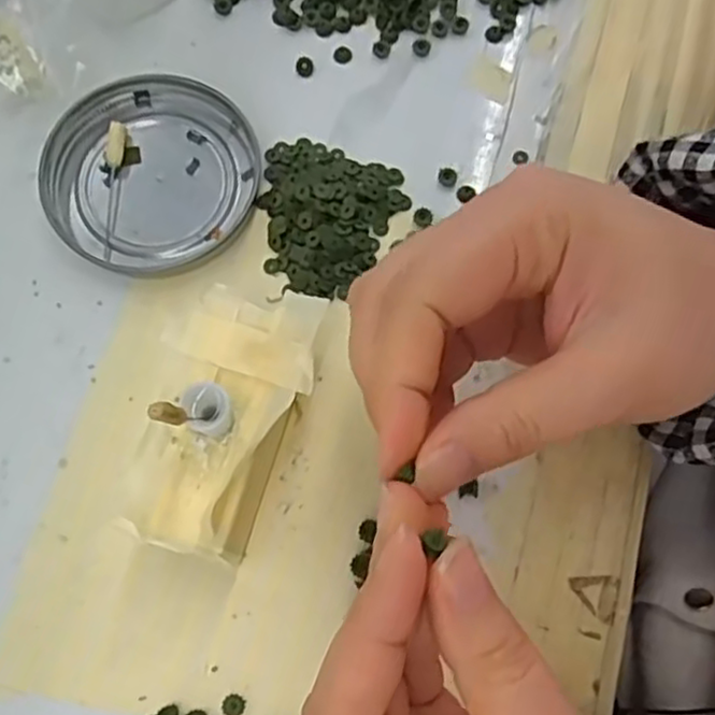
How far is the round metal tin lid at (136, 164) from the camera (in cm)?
27.5
